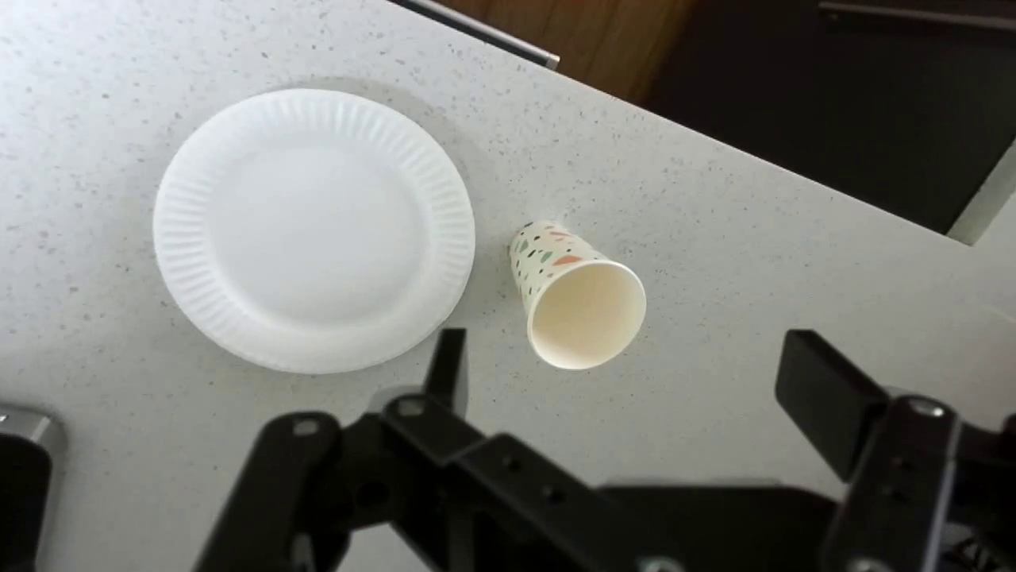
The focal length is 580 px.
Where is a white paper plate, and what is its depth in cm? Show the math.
Position in the image: (317, 230)
Opposite edges: (152, 231), (474, 231)
Size in pixels = 474 − 152 = 322 px
Actual size ≈ 21.7 cm
Depth = focal length × actual size ÷ size in pixels = 580 × 21.7 ÷ 322 = 39.1 cm
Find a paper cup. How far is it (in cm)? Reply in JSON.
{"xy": [588, 314], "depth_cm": 42.6}
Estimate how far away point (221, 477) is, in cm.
51.0
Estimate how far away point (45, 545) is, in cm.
49.4
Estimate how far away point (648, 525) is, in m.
0.077
